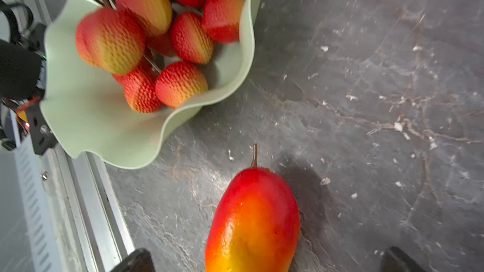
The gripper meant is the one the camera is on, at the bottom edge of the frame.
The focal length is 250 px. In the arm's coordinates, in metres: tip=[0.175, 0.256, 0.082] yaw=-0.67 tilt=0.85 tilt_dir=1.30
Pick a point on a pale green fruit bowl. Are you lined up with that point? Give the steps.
Pale green fruit bowl: at (90, 112)
Spot straight below the gripper: (301, 246)
Error right in the picture ≈ -0.170 m
Error up in the picture ≈ 0.091 m
Picture right, in the arm's axes = (cos(yaw), sin(yaw)) = (cos(-0.67), sin(-0.67)) = (0.784, -0.621)
Picture up, in the arm's axes = (-sin(yaw), cos(yaw)) = (0.621, 0.784)
Move = error right × picture right + error up × picture up = -0.170 × (0.784, -0.621) + 0.091 × (0.621, 0.784) = (-0.077, 0.177) m
Target = tip + move = (0.175, 0.256) + (-0.077, 0.177) = (0.098, 0.433) m
Distance to move = √((-0.077)² + 0.177²) = 0.193 m
Lined up (within 0.02 m)? 0.193 ≥ 0.02, so no
